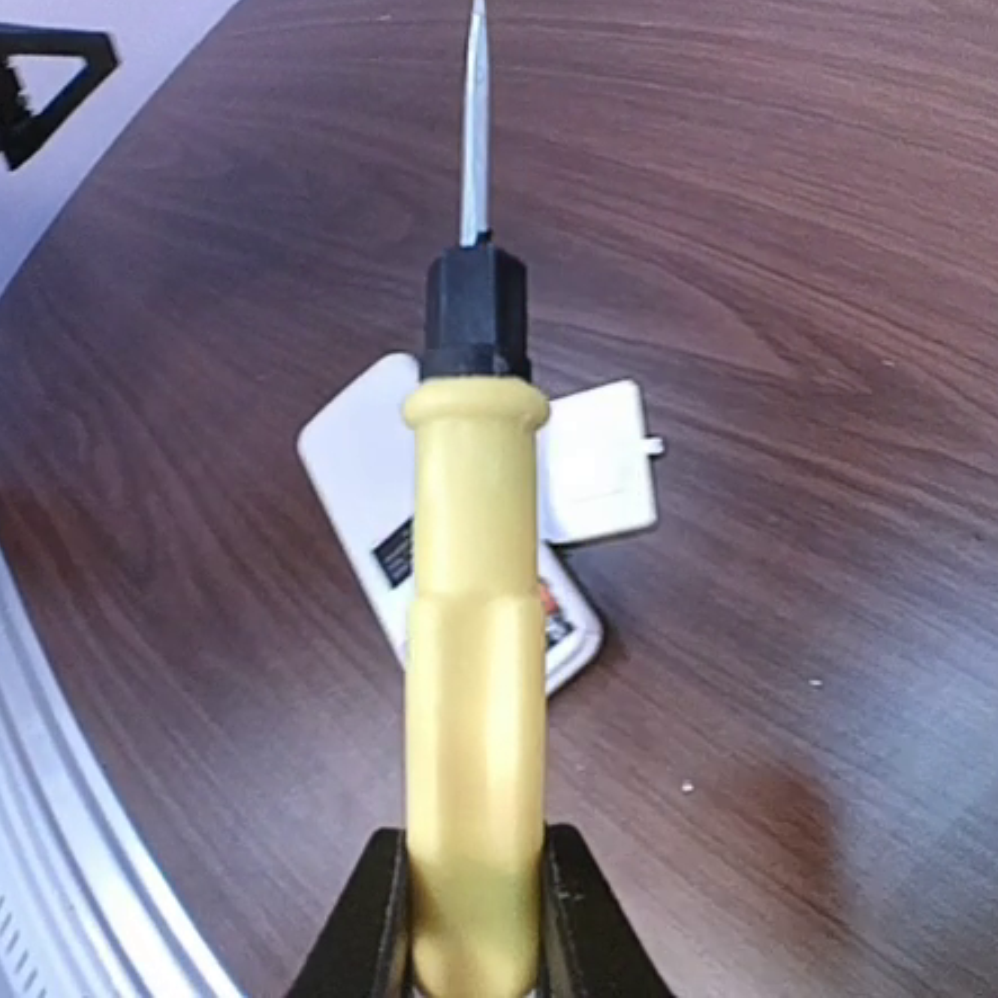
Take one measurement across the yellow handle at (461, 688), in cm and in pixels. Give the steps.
Real size ≈ 1.5 cm
Opposite edges: (408, 688), (544, 688)
Size in the image = 544 − 408 = 136 px
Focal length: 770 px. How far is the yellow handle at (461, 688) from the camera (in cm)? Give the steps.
Distance = focal length × real size / size in the image = 770 × 1.5 / 136 = 8.5 cm
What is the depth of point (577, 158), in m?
0.295
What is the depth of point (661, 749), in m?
0.187
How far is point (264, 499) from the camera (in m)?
0.299
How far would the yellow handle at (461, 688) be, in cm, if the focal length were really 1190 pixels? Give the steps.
Distance = focal length × real size / size in the image = 1190 × 1.5 / 136 = 13.1 cm
